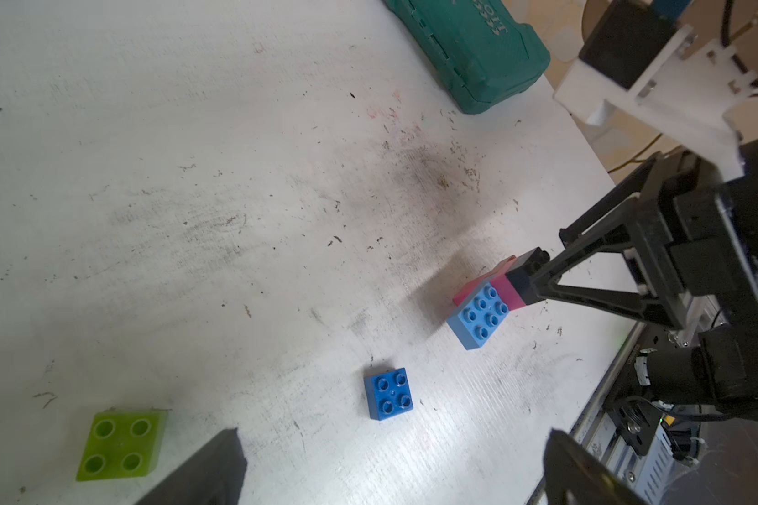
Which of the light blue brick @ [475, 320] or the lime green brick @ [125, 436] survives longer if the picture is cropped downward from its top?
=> the lime green brick
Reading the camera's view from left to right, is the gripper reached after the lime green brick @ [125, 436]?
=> yes
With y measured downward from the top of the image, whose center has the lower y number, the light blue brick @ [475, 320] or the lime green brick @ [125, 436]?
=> the light blue brick
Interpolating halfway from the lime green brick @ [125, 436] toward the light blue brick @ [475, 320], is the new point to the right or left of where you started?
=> right
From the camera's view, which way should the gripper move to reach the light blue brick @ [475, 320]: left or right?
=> right
